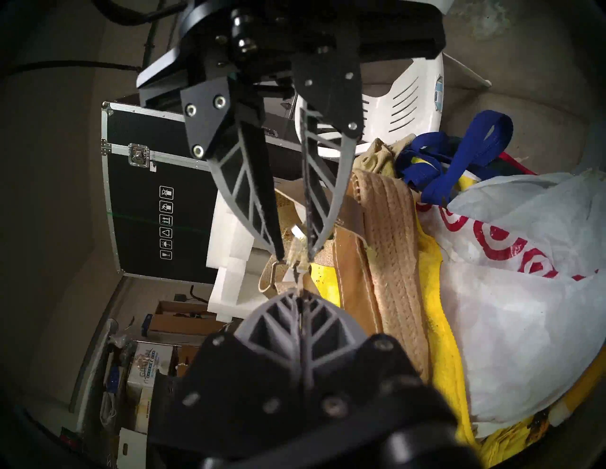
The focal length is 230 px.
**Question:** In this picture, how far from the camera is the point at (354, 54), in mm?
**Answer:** Approximately 84 mm.

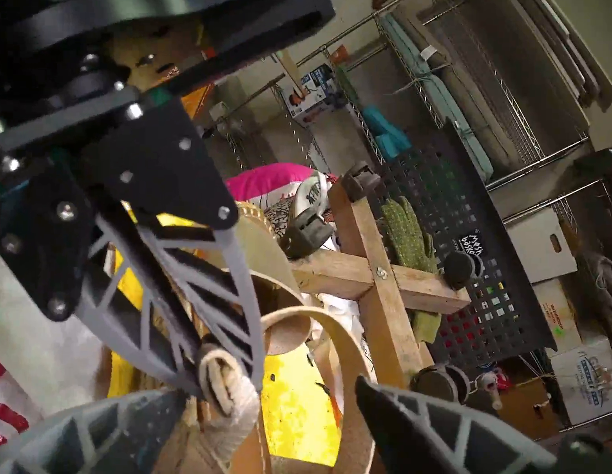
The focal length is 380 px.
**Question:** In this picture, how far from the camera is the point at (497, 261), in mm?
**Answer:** Approximately 729 mm.

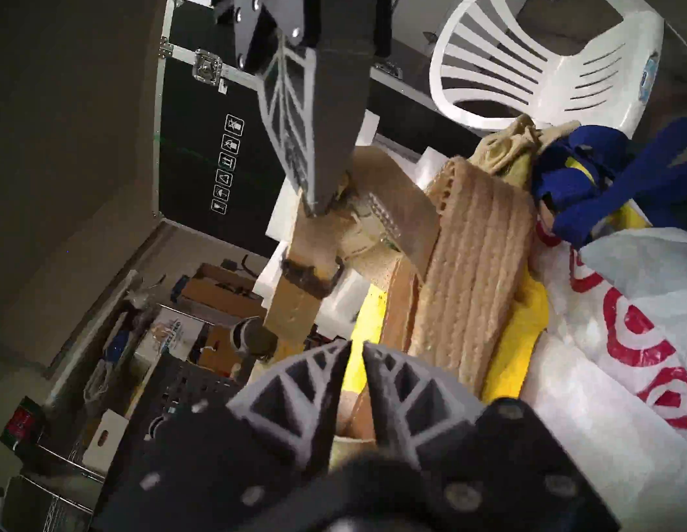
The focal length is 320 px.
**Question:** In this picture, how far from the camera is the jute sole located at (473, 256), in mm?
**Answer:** Approximately 150 mm.

